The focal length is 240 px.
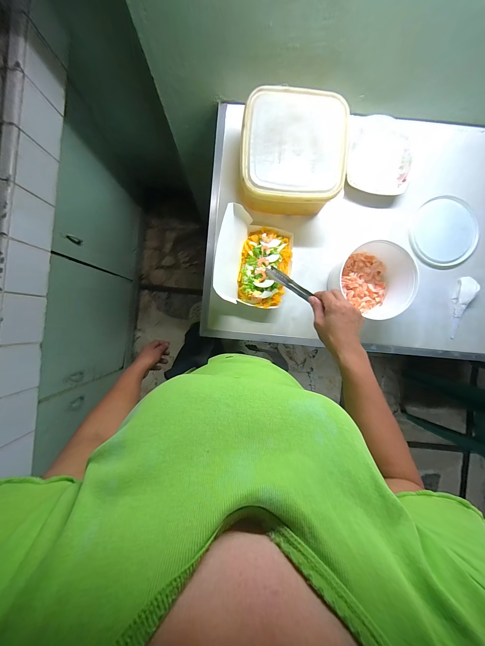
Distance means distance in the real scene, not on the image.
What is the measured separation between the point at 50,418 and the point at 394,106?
4.194 ft

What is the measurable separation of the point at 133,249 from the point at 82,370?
585 millimetres

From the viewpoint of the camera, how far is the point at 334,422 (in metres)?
0.23

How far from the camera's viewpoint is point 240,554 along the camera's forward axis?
153 millimetres

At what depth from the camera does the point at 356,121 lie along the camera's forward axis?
56.5 cm

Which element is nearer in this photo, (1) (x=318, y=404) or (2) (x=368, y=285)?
(1) (x=318, y=404)

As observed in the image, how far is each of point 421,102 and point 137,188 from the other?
1074 millimetres

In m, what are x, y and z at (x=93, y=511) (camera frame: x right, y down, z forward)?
(-0.097, 0.123, 0.155)

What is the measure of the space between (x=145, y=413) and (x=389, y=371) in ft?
4.40

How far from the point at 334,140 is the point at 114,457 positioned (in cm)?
62.1

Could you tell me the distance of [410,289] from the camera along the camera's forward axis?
1.666 feet

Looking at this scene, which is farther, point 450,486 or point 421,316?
point 450,486

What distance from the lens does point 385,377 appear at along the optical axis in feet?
4.06

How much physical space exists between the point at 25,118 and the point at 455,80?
3.028 feet

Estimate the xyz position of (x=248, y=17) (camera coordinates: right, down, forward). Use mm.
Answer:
(10, -532, 414)

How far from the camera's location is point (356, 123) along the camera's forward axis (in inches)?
22.29

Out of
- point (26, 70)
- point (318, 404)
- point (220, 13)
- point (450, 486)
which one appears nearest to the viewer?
point (318, 404)

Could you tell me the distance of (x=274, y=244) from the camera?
1.775ft

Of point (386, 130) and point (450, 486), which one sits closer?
point (386, 130)

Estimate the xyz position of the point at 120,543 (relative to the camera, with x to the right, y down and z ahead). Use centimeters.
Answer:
(-7.4, 13.3, 14.3)

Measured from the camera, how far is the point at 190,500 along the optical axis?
0.545ft

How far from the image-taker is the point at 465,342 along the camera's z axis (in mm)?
584

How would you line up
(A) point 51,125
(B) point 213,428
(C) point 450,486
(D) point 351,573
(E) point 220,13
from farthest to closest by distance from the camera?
1. (C) point 450,486
2. (A) point 51,125
3. (E) point 220,13
4. (B) point 213,428
5. (D) point 351,573
